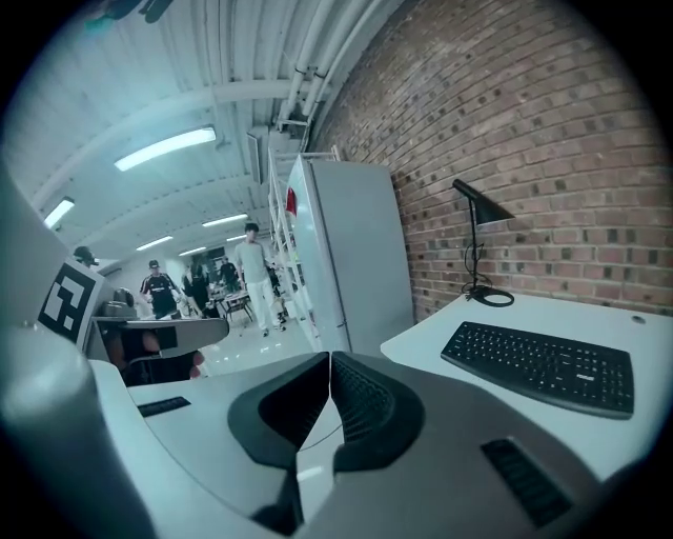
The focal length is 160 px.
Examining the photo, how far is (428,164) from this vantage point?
0.658 metres

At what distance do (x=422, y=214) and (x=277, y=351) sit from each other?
6.370 ft

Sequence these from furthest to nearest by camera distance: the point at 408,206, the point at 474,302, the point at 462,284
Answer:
the point at 408,206 → the point at 462,284 → the point at 474,302

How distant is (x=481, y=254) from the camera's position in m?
0.557

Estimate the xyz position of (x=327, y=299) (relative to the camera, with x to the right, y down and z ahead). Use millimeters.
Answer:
(-34, 131, 752)

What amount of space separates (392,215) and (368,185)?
0.700 ft

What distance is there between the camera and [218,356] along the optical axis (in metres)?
1.670

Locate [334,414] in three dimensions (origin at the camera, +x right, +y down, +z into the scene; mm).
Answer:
(2, 923, 830)

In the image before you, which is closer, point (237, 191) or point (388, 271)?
point (388, 271)

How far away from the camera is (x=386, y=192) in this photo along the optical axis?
0.822 metres

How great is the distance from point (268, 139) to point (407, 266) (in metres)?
2.034

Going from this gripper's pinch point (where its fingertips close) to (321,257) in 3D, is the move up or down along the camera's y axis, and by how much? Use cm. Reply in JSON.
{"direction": "up", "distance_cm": 11.7}

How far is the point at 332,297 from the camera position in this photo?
0.712 metres

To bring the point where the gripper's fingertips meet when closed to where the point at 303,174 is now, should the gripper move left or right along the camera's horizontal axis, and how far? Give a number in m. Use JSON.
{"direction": "left", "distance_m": 0.132}

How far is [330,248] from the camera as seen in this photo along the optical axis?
2.317ft

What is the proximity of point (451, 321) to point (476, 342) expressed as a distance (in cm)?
17.7

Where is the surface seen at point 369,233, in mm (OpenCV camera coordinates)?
(178, -198, 784)

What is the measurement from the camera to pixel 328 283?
704mm

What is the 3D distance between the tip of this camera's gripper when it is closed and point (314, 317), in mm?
1058

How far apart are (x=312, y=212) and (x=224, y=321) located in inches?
23.60

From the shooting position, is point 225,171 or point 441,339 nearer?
point 441,339

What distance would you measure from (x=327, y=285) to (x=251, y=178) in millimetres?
2983

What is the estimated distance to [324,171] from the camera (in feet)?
2.224

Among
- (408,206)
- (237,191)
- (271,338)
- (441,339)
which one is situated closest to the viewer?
(441,339)

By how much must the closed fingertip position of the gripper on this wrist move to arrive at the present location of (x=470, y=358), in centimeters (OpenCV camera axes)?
(30.1, 13.4, 14.9)

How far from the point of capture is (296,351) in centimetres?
165.8

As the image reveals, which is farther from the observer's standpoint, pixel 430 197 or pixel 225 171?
pixel 225 171
